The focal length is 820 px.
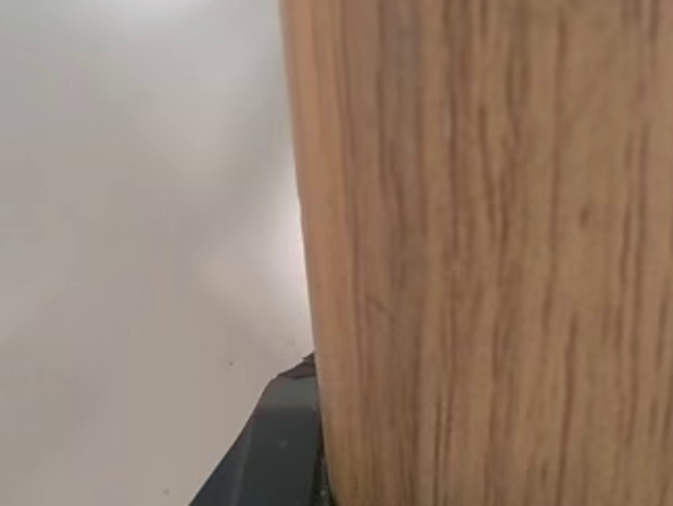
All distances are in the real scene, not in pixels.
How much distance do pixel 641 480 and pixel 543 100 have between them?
0.093 ft

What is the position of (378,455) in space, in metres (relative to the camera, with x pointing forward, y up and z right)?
(0.059, -0.015, 0.003)

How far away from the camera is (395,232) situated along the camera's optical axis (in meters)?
0.053

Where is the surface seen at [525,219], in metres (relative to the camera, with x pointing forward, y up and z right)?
(0.051, 0.002, 0.012)

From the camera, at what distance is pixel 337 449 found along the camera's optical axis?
0.063 m

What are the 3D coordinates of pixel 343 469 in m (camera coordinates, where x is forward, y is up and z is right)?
(0.063, -0.017, 0.001)

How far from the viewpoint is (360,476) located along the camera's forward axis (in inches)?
2.41

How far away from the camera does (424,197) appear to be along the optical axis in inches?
2.05

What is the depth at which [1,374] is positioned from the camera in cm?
17.6

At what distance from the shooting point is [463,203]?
2.03 inches

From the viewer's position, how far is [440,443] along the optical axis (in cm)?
5.7

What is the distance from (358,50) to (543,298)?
0.78 inches

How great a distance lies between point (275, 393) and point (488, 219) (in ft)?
0.120

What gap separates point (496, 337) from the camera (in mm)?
54

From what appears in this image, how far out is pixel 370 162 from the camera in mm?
53
